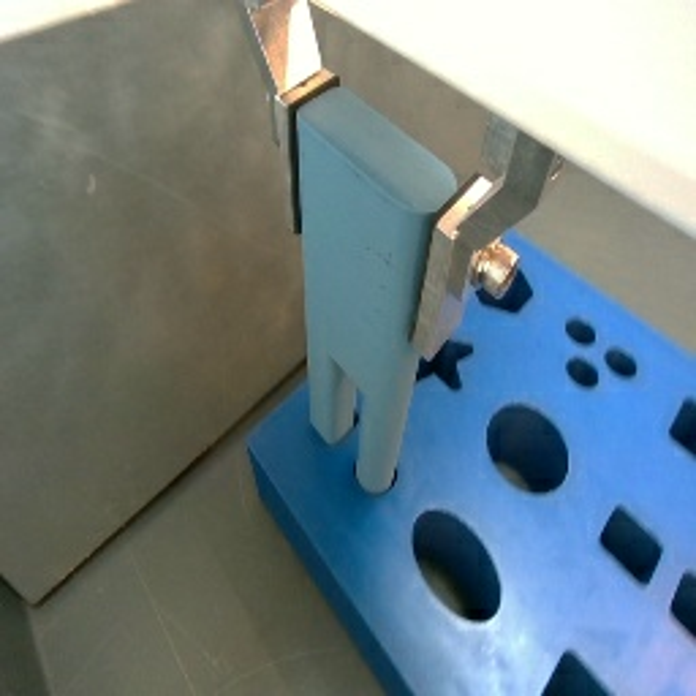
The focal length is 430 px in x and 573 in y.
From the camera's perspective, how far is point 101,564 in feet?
0.845

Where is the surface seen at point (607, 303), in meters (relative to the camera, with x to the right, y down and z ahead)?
(0.184, -0.025, 0.290)

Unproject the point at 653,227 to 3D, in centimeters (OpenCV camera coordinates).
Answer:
(31.0, -9.2, 41.6)

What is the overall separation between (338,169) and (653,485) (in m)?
0.213

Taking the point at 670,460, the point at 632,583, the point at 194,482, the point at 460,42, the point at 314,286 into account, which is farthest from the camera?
the point at 194,482

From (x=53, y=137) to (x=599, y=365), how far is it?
33.8 centimetres

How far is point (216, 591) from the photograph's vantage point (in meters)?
0.249

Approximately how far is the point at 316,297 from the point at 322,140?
55 mm

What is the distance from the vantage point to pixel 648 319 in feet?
1.161

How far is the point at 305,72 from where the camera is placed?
0.135m

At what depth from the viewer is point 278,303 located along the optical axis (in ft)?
1.029

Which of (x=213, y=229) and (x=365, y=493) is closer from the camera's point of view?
(x=365, y=493)

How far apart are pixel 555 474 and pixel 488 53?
219mm

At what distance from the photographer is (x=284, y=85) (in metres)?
0.132

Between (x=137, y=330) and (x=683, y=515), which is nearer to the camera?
(x=683, y=515)

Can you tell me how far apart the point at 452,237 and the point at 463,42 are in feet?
0.119

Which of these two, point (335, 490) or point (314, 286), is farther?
point (335, 490)

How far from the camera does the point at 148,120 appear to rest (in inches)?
10.33

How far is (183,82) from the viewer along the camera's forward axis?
272 mm

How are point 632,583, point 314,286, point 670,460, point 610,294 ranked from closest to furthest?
1. point 314,286
2. point 632,583
3. point 670,460
4. point 610,294

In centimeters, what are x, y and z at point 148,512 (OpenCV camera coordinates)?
(-12.4, 7.9, 27.4)

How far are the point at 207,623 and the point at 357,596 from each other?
0.098 metres

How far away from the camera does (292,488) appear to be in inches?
8.84
